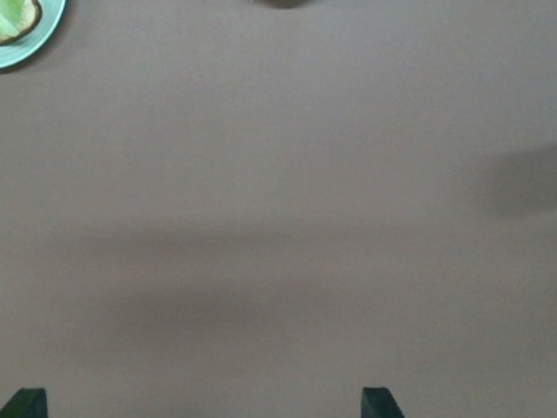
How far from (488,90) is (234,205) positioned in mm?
326

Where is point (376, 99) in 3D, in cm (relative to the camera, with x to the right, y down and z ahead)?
(11.2, -12.7, 62.4)

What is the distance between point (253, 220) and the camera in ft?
2.093

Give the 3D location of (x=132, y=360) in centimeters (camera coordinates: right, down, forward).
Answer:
(-18.3, 19.0, 65.8)

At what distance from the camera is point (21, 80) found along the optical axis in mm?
580

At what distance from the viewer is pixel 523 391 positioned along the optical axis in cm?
71.7

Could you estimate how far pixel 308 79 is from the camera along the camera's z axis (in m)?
0.612

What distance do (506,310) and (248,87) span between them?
0.426 m

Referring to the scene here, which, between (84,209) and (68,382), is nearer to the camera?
(84,209)

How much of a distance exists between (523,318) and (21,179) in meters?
0.640

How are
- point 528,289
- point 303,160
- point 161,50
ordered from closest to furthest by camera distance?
point 161,50 < point 303,160 < point 528,289

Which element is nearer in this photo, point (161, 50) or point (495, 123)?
point (161, 50)

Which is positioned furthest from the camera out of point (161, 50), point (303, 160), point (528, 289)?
point (528, 289)

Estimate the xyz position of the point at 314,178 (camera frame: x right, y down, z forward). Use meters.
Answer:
(0.041, -0.037, 0.635)

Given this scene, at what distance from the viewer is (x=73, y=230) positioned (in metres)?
0.619

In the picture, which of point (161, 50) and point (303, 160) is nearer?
point (161, 50)

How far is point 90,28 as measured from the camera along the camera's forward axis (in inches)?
22.71

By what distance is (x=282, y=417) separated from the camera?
27.25 inches

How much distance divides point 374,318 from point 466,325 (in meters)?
0.119

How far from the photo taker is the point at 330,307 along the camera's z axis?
26.34 inches

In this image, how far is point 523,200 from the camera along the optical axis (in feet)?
2.185

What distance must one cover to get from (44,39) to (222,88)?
20.0 cm

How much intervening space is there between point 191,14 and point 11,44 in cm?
20.3
